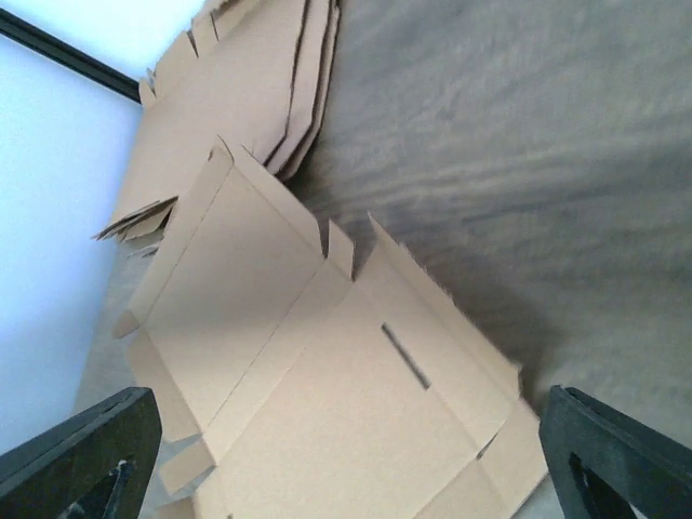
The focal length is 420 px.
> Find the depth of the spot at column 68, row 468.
~6.5 cm.
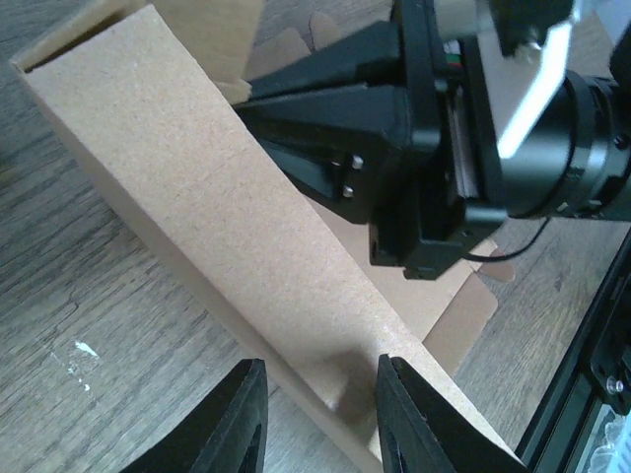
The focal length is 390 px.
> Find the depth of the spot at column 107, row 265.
~18.8 cm.
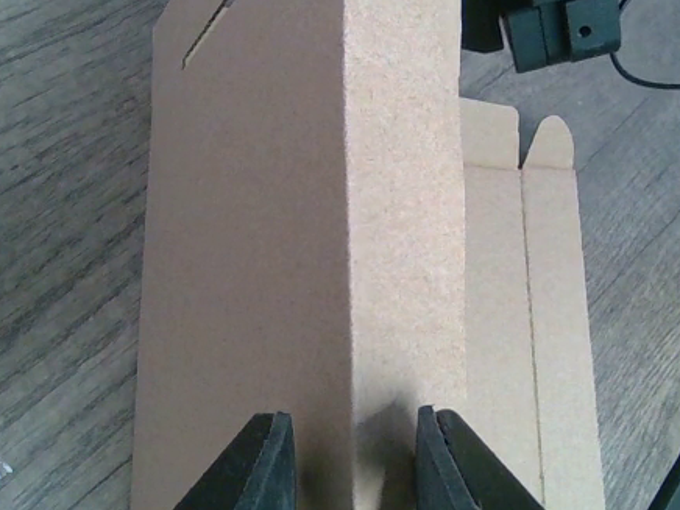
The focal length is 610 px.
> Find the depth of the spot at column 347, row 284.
~9.2 cm.
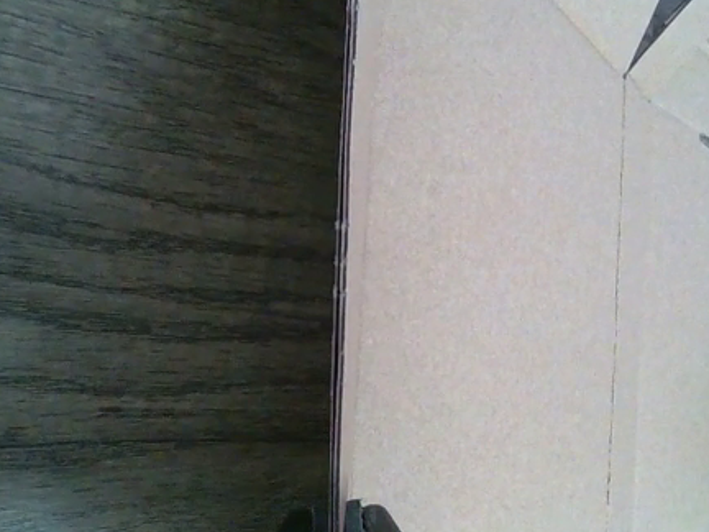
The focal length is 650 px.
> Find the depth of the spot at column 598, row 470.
~22.0 cm.
